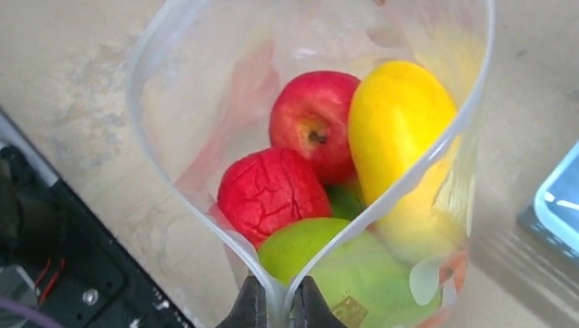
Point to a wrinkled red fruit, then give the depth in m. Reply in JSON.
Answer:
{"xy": [270, 193], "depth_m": 0.246}

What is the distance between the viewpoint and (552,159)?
38.9 cm

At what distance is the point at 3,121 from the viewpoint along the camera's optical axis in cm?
49.7

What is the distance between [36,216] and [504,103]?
41.6 centimetres

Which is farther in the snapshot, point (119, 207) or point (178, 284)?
point (119, 207)

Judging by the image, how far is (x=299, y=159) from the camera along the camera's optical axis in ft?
0.862

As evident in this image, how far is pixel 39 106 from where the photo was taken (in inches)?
19.55

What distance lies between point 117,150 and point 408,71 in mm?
324

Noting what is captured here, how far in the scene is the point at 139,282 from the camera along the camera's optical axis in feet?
1.394

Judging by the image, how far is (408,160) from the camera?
22.1cm

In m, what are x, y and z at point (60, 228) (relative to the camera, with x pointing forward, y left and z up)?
(0.435, 0.215, -0.061)

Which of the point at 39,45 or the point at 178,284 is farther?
the point at 39,45

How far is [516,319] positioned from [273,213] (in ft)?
0.799

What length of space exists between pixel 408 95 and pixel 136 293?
1.034ft

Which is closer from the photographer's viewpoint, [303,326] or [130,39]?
[303,326]

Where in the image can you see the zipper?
(490, 22)

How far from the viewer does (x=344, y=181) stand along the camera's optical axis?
11.00 inches

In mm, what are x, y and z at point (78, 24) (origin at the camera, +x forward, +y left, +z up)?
(512, 225, 148)

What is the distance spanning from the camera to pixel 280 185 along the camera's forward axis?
0.247 m

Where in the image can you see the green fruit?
(362,282)
